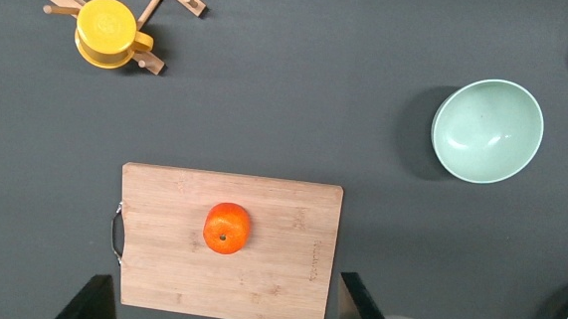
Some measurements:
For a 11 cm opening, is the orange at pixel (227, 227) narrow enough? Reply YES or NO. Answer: YES
